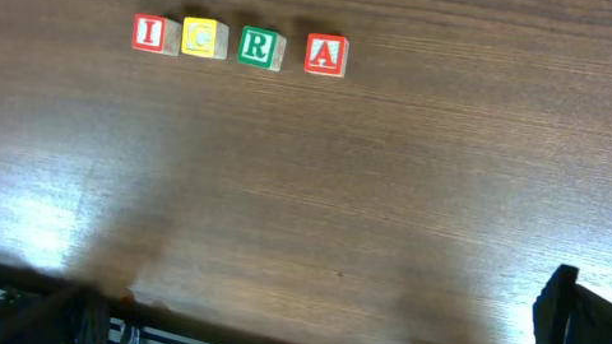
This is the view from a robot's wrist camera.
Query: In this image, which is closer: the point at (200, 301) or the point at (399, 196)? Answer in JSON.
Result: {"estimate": "point at (399, 196)"}
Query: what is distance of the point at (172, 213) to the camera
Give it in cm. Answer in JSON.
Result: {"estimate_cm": 41.5}
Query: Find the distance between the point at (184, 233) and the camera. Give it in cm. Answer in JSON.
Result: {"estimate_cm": 41.6}
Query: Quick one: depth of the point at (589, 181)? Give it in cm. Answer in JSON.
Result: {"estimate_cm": 33.4}
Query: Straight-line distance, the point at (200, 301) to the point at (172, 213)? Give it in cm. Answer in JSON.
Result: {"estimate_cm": 9.5}
